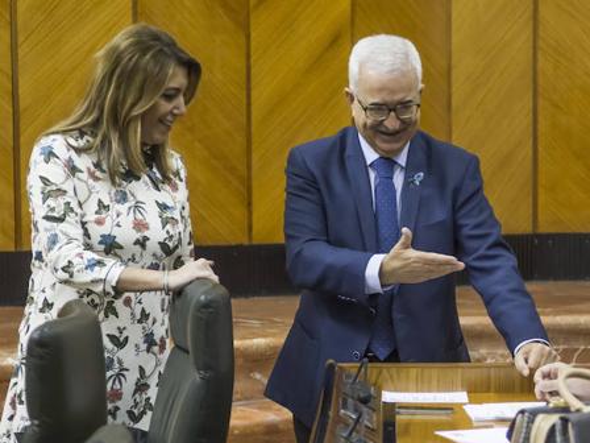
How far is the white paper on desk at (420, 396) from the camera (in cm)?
520.8
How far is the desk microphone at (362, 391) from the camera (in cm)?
503.5
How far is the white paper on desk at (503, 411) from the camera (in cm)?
497.7
